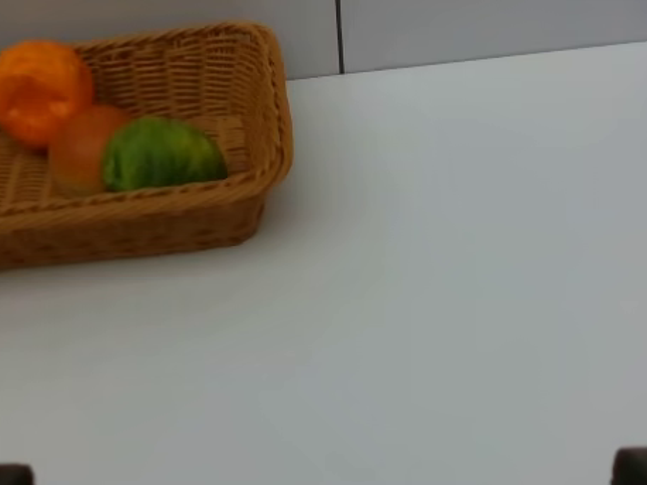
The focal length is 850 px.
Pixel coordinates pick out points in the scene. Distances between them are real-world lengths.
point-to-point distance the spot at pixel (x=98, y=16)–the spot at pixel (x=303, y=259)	248 mm
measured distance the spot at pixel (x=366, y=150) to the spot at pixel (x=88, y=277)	218 mm
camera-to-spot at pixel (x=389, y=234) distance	556 mm
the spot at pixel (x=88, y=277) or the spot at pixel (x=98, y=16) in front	The spot at pixel (x=88, y=277)
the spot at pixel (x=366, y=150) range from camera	622 mm
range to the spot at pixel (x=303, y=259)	545 mm
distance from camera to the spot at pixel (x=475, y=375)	467 mm
